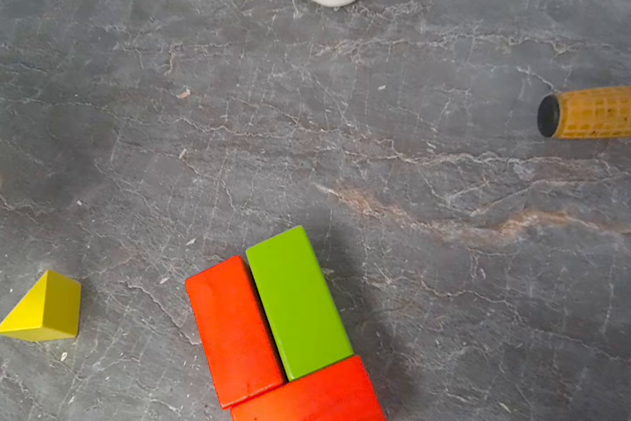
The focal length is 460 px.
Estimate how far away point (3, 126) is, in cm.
32.1
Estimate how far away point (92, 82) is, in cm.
31.5
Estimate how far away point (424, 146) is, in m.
0.249
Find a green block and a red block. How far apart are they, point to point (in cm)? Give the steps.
Green block: pixel (308, 332), depth: about 20.2 cm
Red block: pixel (308, 418), depth: about 19.1 cm
Difference in the image plane: about 3.2 cm
Depth difference = 20.2 - 19.1 = 1.1 cm
Straight-line distance = sqrt(difference in the image plane^2 + depth difference^2) = sqrt(3.2^2 + 1.1^2) = 3.4 cm
